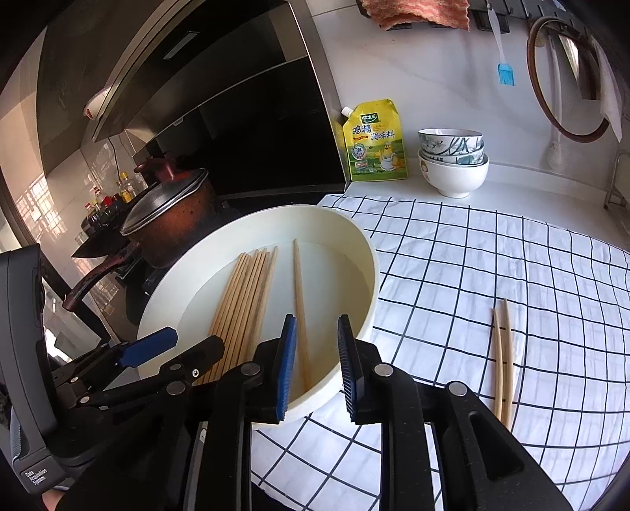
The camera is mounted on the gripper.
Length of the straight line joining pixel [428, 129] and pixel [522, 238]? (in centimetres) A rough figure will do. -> 28 centimetres
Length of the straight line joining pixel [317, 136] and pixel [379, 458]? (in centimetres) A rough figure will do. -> 51 centimetres
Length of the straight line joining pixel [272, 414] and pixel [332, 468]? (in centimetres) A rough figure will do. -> 16 centimetres
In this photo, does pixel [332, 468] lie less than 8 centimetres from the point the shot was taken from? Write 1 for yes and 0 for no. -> 0
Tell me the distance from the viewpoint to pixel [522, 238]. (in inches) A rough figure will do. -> 10 inches
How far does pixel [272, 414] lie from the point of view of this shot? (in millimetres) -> 65 millimetres
